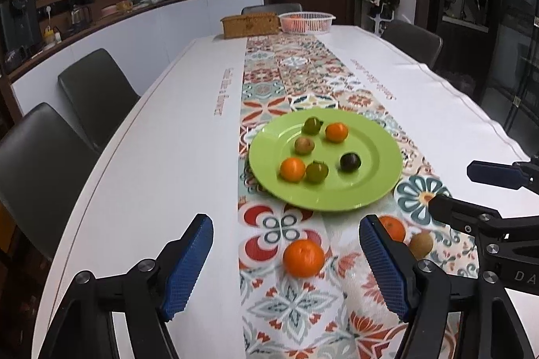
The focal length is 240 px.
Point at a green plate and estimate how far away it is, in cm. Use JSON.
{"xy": [342, 191], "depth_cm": 28.8}
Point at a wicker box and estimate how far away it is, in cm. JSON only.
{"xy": [252, 24], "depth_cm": 97.0}
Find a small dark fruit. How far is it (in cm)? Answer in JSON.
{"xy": [348, 163], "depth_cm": 31.3}
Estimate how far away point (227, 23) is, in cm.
95.4
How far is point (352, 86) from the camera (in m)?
0.543
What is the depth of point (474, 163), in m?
0.159
